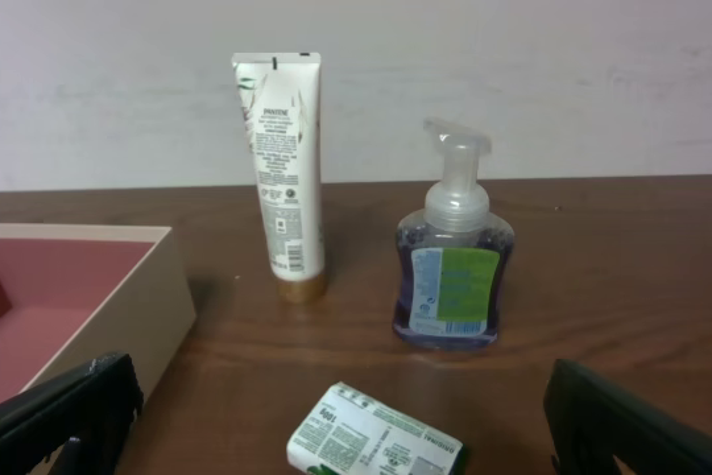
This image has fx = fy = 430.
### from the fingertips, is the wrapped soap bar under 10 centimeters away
no

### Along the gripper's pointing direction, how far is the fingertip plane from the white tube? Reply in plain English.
Depth-wise, along the approach, the white tube lies in front of the fingers by 25 centimeters.

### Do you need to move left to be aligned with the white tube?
yes

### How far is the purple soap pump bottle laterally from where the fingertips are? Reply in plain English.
Taken left-right from the claw, the purple soap pump bottle is located 7 centimeters right.

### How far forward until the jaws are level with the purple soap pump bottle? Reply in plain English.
In the pointing direction, the distance still to close between the jaws and the purple soap pump bottle is 18 centimeters.

